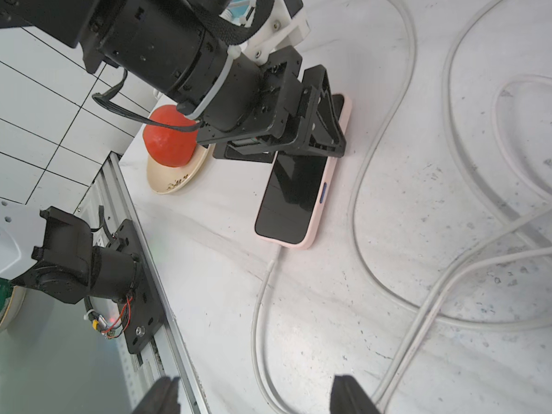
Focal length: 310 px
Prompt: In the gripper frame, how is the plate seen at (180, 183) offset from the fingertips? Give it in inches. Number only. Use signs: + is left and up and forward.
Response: 4.4, -3.1, 14.1

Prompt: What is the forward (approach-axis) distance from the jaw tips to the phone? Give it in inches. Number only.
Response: 8.8

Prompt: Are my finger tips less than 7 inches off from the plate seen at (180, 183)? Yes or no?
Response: No

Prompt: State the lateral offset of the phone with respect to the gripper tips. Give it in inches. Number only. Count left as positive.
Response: -1.3

